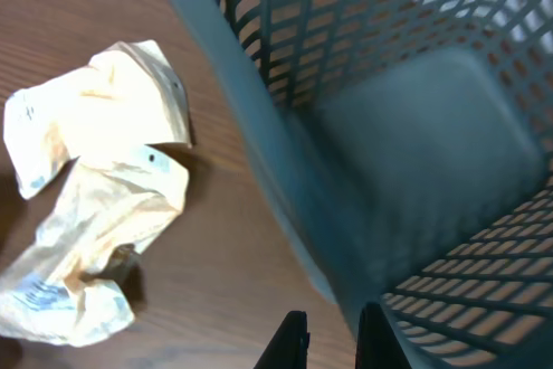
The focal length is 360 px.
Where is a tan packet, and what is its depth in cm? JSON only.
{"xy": [51, 306], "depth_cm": 30.9}
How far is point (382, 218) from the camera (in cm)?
41.6
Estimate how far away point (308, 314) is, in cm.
40.6
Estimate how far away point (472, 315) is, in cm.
24.1
